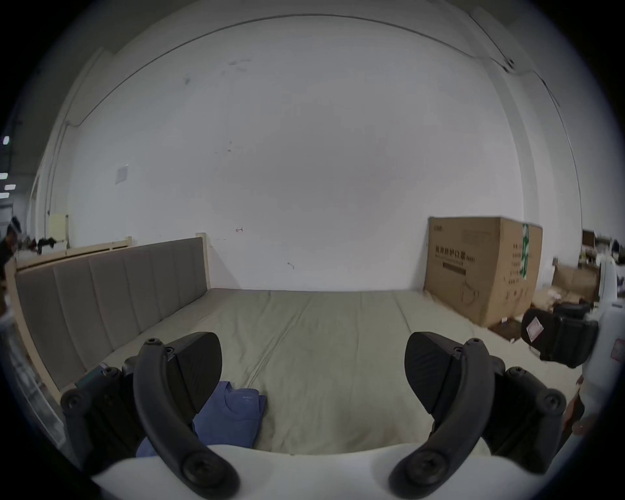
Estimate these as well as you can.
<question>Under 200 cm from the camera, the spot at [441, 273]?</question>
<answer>Yes.</answer>
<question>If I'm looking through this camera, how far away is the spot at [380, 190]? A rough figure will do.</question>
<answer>The distance between the lens and the spot at [380, 190] is 107 cm.</answer>
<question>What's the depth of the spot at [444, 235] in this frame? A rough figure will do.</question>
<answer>The spot at [444, 235] lies at roughly 93 cm from the camera.</answer>
